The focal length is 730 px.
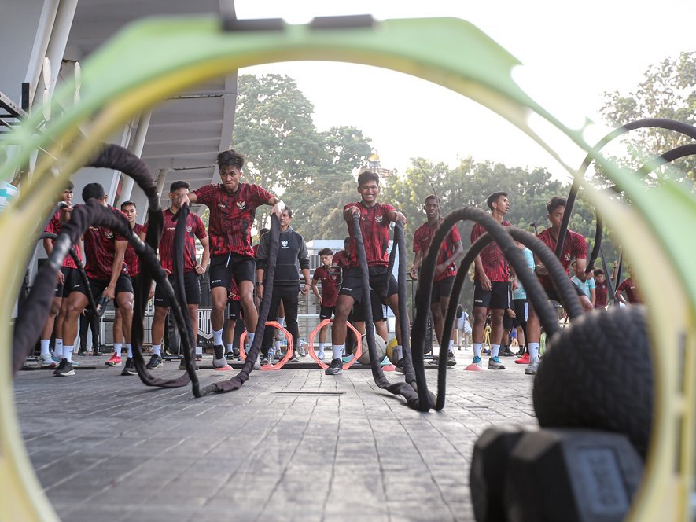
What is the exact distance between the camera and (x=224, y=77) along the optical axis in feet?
62.4

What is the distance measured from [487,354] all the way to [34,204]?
60.3ft

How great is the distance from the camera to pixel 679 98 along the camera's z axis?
101ft

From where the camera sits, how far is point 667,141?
29514 millimetres

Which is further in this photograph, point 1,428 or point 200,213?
point 200,213

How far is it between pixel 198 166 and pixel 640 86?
758 inches

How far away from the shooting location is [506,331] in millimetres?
18969

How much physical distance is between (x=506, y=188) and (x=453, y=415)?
5091cm

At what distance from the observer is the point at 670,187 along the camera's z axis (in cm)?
142

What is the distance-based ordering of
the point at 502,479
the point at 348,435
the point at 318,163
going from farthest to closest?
1. the point at 318,163
2. the point at 348,435
3. the point at 502,479

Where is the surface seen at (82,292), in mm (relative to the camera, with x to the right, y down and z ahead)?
(-3400, 397, 9388)

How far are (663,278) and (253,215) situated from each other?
26.8 ft

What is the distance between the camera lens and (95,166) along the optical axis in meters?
2.42

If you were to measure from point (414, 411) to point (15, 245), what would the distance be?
3654 millimetres

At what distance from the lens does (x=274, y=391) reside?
21.3 ft

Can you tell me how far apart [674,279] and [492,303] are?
9740 mm

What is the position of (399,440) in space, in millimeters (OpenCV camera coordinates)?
(249, 863, 3519)

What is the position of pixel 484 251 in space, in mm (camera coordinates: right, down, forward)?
(2107, -140, 11344)

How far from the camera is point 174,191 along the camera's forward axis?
26.4 feet

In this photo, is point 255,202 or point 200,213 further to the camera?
point 200,213

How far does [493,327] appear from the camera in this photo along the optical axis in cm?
1118

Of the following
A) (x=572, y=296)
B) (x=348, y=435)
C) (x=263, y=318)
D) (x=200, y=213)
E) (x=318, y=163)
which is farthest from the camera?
(x=318, y=163)

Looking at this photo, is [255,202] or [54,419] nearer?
[54,419]
